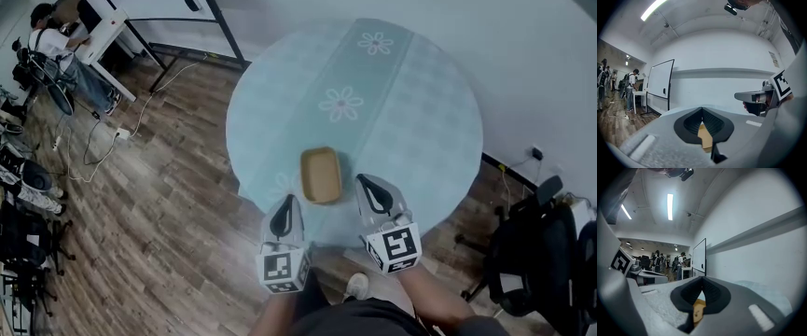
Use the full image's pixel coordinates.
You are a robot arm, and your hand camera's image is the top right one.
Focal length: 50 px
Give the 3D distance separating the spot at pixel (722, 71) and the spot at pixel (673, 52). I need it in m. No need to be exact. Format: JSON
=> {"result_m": 1.65}
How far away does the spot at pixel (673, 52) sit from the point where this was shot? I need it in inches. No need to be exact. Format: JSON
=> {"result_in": 54}
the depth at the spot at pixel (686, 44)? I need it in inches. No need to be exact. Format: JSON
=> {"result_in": 50}
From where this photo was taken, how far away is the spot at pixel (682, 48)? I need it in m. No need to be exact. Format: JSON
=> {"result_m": 1.28}
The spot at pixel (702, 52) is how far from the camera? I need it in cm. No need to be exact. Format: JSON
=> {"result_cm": 107}
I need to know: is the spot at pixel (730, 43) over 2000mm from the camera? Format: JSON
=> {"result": false}
